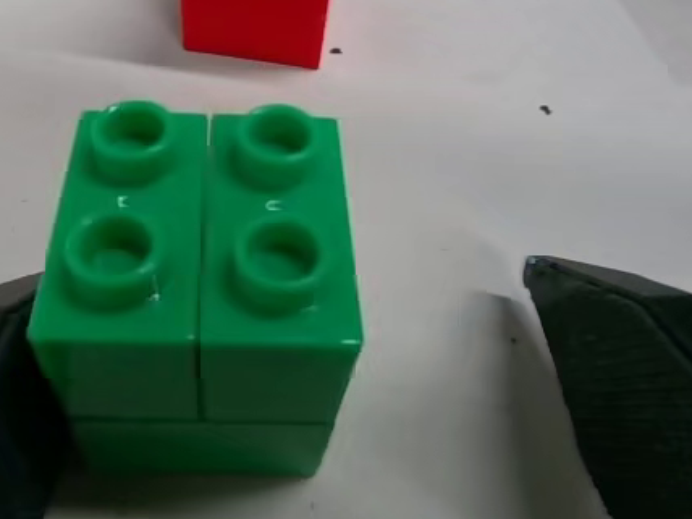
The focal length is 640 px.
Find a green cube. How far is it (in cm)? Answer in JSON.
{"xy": [113, 322], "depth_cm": 6.5}
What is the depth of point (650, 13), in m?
0.170
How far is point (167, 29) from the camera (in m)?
0.150
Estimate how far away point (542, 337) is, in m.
0.103
